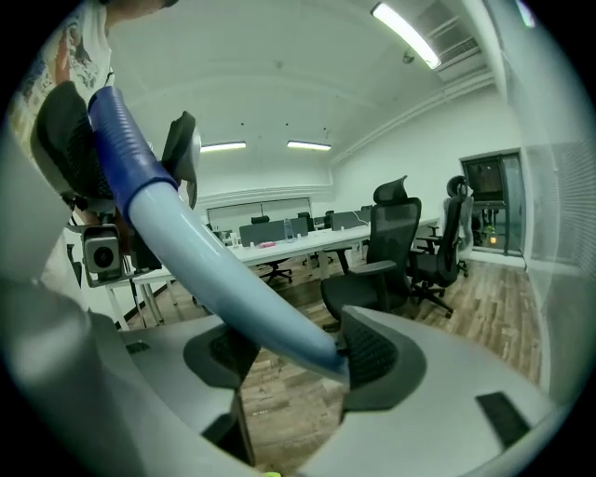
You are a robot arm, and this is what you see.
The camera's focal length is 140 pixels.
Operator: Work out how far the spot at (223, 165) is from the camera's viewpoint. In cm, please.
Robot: Roughly 360.0 cm.
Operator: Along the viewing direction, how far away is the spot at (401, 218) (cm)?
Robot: It's 78.3 cm away.
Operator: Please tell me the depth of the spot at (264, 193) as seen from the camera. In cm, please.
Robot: Somewhere near 417.1 cm.
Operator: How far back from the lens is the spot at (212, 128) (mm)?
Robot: The camera is 2470 mm from the spot at (212, 128).
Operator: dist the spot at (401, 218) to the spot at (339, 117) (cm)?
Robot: approx 353.0 cm
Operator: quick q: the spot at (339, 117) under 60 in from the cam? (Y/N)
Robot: N.
